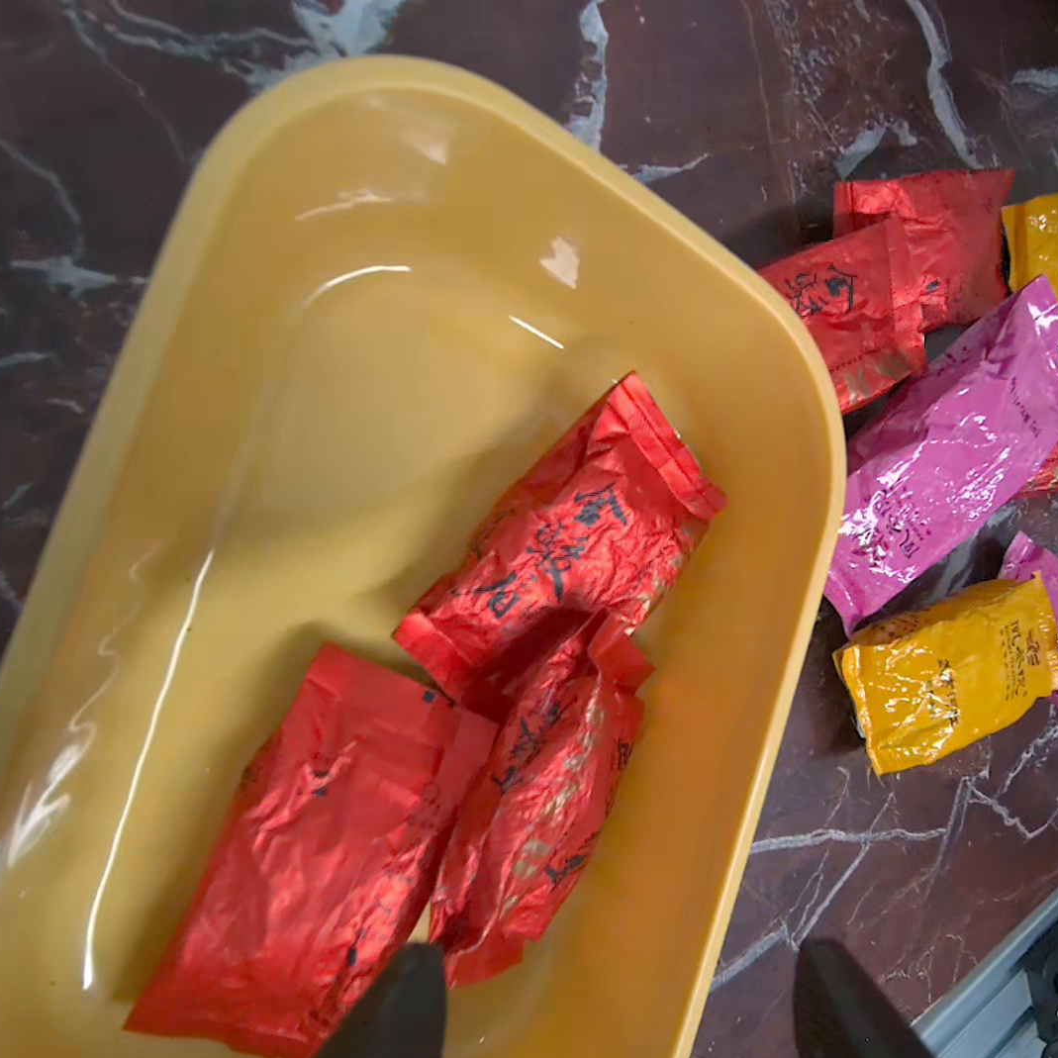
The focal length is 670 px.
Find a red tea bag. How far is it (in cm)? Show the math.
Location: (319, 876)
Opposite edges: (223, 832), (415, 923)
Span in pixels = √((415 − 223)² + (923 − 832)²) = 212 px
True span ≈ 5.2 cm
Distance = focal length × true span ÷ span in pixels = 670 × 5.2 ÷ 212 = 16.4 cm
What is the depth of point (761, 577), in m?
0.205
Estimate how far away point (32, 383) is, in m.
0.159
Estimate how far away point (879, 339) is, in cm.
24.7
